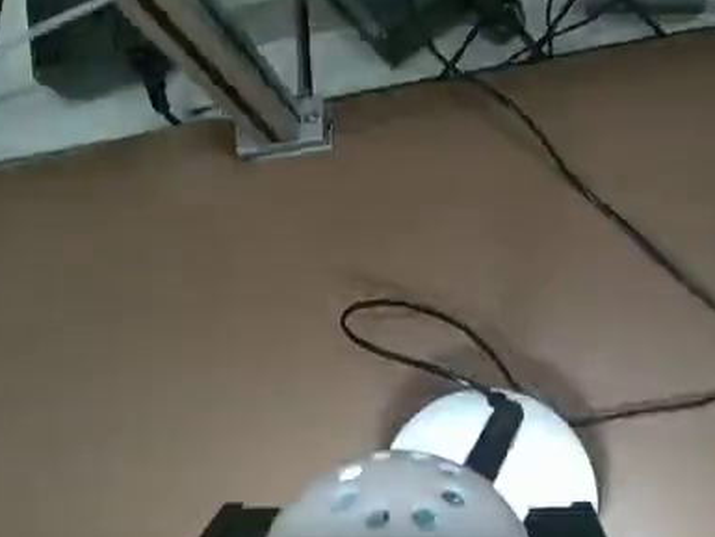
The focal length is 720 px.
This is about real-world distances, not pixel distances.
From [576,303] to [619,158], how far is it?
0.120 meters

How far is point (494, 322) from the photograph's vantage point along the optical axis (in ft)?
1.750

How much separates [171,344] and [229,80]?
217 millimetres

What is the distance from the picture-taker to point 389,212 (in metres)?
0.583

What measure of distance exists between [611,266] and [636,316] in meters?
0.042

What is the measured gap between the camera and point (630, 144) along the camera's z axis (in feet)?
1.772

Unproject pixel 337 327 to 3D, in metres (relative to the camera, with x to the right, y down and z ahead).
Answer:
(-0.015, 0.047, 0.569)

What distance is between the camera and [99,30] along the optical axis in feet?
2.243

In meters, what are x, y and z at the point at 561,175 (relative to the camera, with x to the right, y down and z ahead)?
(0.160, -0.073, 0.550)

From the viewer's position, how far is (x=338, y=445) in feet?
1.781

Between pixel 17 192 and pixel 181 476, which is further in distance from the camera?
pixel 17 192

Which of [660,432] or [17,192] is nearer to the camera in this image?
[660,432]

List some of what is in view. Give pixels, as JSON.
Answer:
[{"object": "black cord", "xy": [656, 251]}]

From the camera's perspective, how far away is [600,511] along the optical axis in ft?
1.559

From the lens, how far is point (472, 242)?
1.824ft

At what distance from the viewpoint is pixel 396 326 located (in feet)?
1.822

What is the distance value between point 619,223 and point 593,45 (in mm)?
156

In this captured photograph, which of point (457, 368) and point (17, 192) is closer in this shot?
point (457, 368)
